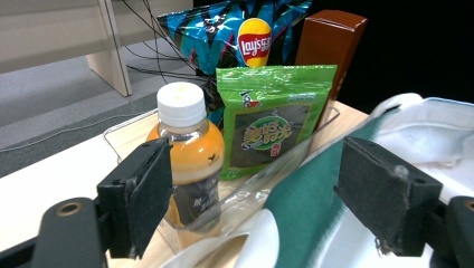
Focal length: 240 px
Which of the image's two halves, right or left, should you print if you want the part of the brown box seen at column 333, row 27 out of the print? left
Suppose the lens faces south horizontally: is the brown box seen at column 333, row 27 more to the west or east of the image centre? west
